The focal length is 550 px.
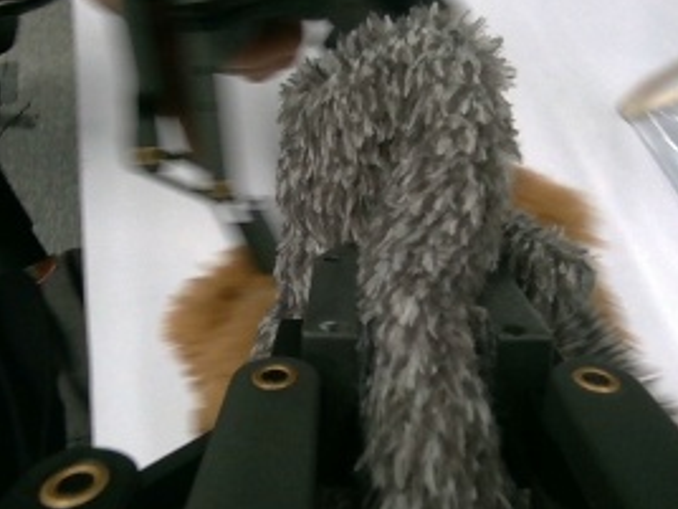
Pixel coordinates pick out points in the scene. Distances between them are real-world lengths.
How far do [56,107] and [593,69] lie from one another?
1284mm

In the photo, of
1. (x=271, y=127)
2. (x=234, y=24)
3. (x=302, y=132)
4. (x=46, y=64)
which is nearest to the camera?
(x=302, y=132)

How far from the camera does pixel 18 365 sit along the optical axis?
13.60 inches

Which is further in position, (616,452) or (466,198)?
(466,198)

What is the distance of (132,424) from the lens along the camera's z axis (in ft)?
0.801

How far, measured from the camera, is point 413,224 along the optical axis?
0.085m

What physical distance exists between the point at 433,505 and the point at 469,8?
34.8 centimetres

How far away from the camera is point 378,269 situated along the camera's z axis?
8.5 centimetres

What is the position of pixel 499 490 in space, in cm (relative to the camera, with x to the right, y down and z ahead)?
(2.0, 3.0, 6.9)

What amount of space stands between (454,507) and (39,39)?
5.438 feet

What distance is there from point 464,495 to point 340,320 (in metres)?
0.028

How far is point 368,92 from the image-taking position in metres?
0.098

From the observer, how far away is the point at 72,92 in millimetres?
1305

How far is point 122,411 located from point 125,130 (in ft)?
0.548

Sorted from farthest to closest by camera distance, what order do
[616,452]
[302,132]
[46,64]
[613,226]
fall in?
1. [46,64]
2. [613,226]
3. [302,132]
4. [616,452]

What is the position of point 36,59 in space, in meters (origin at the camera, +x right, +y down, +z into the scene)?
(-0.753, -0.487, 1.370)

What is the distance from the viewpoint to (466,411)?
0.230ft

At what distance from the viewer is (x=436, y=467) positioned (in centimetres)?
6.6

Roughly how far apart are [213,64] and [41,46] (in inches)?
59.22

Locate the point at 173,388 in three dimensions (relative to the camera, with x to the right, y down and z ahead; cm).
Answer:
(-7.5, 6.0, 25.0)

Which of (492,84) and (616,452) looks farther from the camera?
(492,84)

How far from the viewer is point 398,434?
69 millimetres

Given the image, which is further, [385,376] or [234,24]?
[234,24]
